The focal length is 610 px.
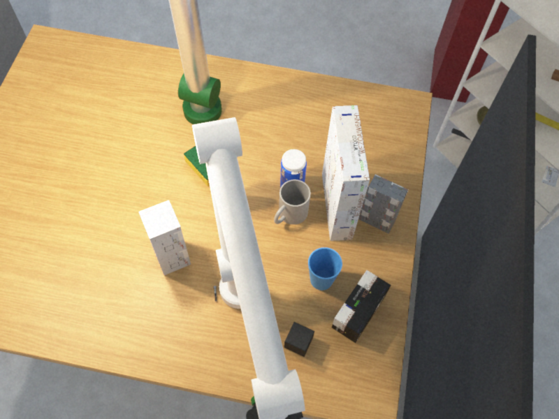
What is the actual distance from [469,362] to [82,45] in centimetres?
140.4

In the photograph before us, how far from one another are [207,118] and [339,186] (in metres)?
0.51

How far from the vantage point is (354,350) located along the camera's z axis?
4.640 feet

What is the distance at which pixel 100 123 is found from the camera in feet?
5.57

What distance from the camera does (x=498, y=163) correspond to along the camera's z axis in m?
1.58

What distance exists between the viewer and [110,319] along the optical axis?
1.44 metres

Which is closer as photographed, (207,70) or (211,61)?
(207,70)

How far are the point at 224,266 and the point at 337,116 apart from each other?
414 millimetres

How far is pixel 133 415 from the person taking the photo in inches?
87.06

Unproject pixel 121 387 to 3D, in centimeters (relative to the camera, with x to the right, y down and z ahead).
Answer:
(-58.3, 65.5, 225.7)

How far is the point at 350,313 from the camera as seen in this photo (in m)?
1.38

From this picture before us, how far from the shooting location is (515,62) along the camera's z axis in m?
1.60

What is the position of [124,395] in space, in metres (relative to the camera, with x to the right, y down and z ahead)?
(-0.569, 0.681, 2.243)

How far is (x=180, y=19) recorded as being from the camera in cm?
136.3

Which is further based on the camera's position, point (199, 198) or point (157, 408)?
point (157, 408)

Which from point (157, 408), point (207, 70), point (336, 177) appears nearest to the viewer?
point (336, 177)

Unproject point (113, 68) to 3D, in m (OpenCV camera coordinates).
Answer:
(-0.485, -0.414, 1.792)

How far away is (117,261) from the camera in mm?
1506

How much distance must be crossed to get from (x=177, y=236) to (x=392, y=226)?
0.55 m

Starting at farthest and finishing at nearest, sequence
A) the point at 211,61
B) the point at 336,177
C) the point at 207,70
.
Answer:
the point at 211,61 > the point at 207,70 > the point at 336,177

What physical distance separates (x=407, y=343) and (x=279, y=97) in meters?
1.14

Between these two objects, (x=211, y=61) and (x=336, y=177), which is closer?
(x=336, y=177)

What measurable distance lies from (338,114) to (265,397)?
0.65m
